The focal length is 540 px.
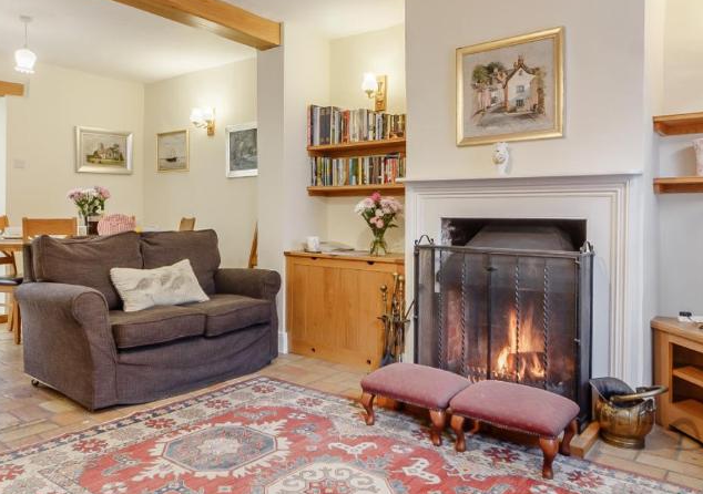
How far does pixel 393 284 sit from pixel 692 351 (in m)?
1.73

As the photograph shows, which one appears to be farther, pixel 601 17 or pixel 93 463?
pixel 601 17

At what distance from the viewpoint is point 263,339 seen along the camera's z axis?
3.77 metres

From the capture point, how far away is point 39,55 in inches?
200

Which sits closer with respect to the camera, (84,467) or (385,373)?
(84,467)

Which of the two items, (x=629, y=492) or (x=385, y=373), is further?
(x=385, y=373)

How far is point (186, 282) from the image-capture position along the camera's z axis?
3.53 metres

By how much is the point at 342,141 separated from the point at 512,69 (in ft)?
4.97

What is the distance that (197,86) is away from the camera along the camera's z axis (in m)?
5.63

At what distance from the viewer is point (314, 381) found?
11.5 feet

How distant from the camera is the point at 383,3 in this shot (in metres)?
3.77

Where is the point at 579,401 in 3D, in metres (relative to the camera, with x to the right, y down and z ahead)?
(1.14, 0.77, 2.76)

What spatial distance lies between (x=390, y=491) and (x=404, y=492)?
0.17 feet

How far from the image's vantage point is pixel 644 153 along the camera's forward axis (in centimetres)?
277

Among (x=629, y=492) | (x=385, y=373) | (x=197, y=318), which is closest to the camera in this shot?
(x=629, y=492)

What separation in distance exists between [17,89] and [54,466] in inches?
169

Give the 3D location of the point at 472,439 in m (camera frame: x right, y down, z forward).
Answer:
(0.58, 0.93, 2.64)

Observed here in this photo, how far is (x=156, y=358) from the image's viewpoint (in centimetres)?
305

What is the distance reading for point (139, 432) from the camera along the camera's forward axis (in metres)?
2.61

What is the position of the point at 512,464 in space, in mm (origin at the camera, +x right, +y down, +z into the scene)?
(693, 939, 2372)

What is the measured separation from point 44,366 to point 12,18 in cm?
284

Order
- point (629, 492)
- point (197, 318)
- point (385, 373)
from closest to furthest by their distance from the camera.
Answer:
point (629, 492) < point (385, 373) < point (197, 318)

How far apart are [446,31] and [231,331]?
2.36 m
